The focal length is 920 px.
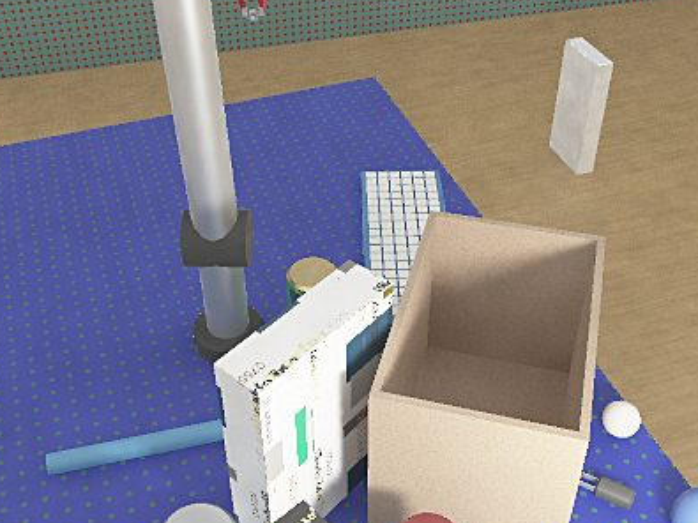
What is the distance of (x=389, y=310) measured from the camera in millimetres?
932

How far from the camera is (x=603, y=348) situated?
7.361 feet

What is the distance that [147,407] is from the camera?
44.96 inches

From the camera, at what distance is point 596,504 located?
1.037 meters

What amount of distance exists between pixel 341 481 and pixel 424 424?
18.8cm

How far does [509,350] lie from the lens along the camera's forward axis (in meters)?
1.185

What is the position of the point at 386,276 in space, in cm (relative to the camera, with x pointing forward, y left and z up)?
(130.6, -5.2, -2.1)

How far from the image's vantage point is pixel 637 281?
2430mm

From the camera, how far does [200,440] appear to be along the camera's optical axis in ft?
3.552

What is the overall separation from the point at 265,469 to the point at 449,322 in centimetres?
39.4

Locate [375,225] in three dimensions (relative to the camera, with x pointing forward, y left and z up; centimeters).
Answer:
(139.6, -4.0, 5.5)

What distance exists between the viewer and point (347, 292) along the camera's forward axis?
2.958ft

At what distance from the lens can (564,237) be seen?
3.453 feet

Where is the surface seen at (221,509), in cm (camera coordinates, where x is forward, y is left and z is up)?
(98.7, 13.7, -26.7)
